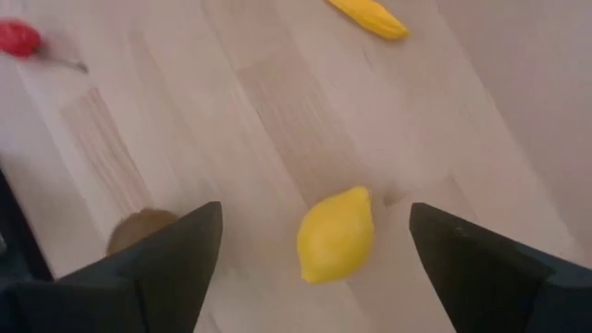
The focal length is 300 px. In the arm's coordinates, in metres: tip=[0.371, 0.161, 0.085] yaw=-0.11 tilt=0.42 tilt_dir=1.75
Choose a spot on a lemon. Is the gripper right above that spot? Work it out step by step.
Lemon: at (337, 234)
Going straight down, the gripper lands at: (327, 198)
Offset right in the image ≈ 0.005 m
Offset up in the image ≈ -0.019 m
Image right, in the arm's axes = (cos(yaw), sin(yaw)) = (cos(-0.11), sin(-0.11)) = (0.994, -0.110)
Image up, in the arm's axes = (-sin(yaw), cos(yaw)) = (0.110, 0.994)
Move = offset right × image right + offset up × image up = 0.005 × (0.994, -0.110) + (-0.019) × (0.110, 0.994) = (0.003, -0.019) m
New position = tip + move = (0.371, 0.161) + (0.003, -0.019) = (0.374, 0.142) m
Distance to move = √(0.003² + (-0.019)²) = 0.019 m
Lined up (within 0.02 m)? 0.019 < 0.02, so yes
